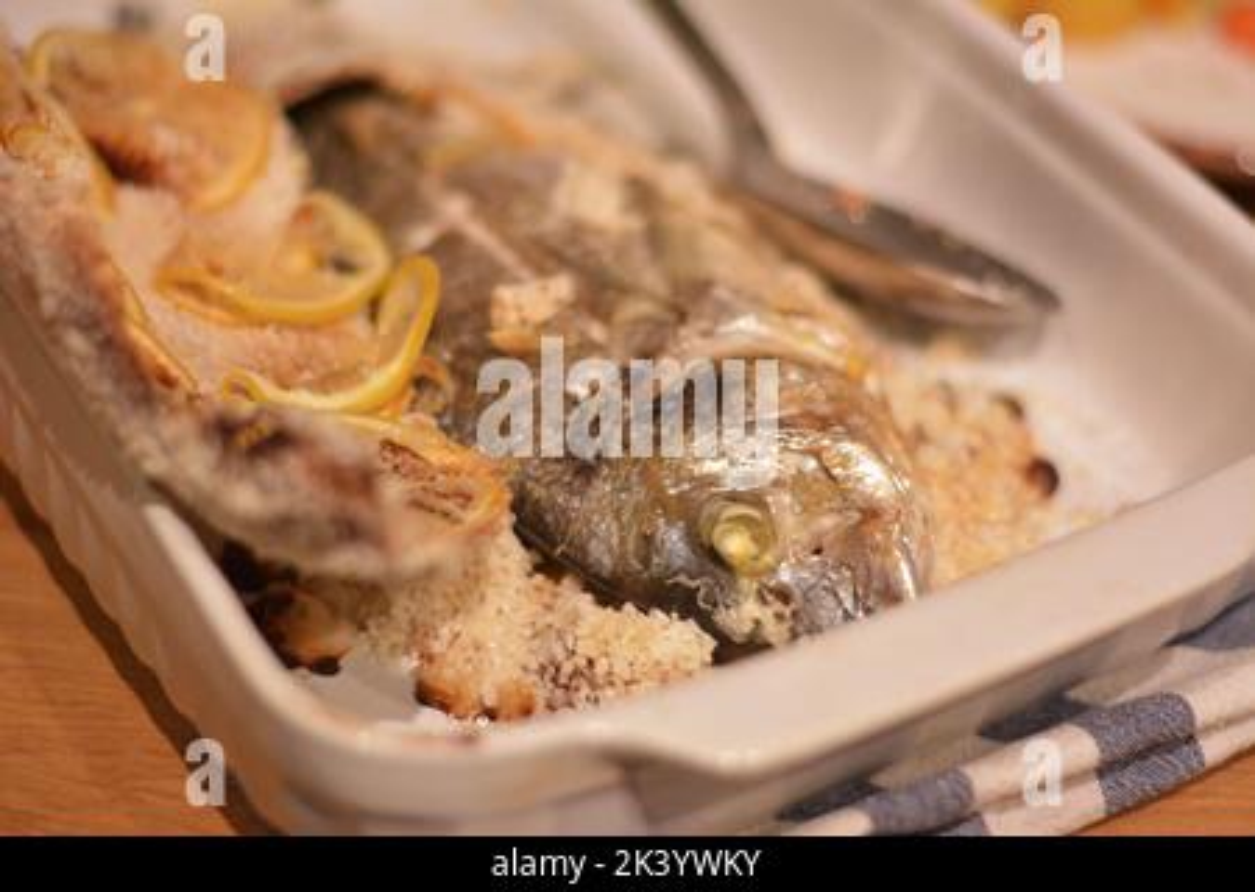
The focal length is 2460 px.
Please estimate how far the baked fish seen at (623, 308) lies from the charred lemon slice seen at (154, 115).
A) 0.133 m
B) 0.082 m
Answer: A
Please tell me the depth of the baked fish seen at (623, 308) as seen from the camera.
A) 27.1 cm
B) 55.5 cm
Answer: B
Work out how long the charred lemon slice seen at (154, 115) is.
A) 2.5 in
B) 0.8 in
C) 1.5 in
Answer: A
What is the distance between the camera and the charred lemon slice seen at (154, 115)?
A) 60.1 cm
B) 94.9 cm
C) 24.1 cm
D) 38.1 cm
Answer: A
